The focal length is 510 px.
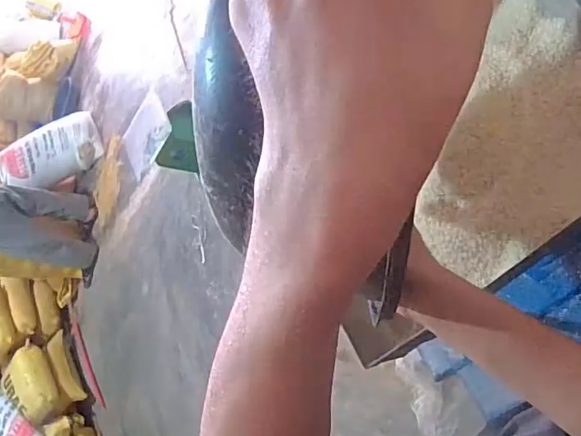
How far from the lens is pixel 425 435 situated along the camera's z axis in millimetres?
1591

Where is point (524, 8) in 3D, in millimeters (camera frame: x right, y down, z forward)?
(279, -279, 564)

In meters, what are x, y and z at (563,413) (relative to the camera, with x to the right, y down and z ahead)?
(0.209, 0.159, 0.339)

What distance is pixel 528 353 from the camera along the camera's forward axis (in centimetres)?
35.7

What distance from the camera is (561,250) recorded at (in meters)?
0.656

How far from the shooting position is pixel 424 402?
1.608m

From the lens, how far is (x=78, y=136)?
343.0 cm

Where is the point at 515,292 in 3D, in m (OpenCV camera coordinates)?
(0.336, 0.112, 0.701)

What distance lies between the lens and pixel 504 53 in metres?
0.568

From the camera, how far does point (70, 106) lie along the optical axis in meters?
3.758

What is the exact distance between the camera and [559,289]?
0.655 metres

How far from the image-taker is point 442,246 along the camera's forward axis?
0.563m
